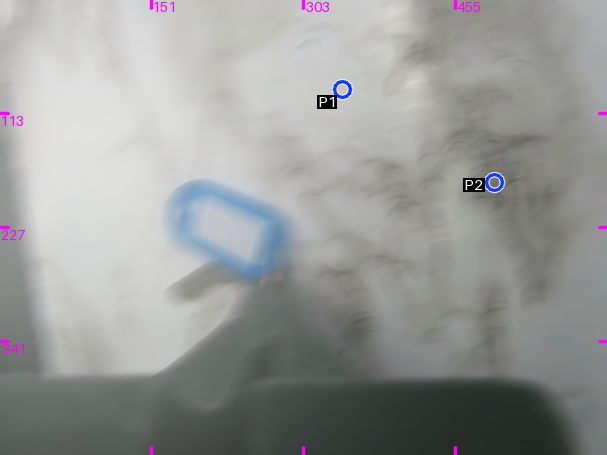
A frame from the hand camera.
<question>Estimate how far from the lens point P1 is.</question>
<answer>Approx. 14.0 cm</answer>
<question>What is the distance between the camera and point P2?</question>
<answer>Approx. 12.2 cm</answer>
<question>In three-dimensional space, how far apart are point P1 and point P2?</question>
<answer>Approx. 4.8 cm</answer>
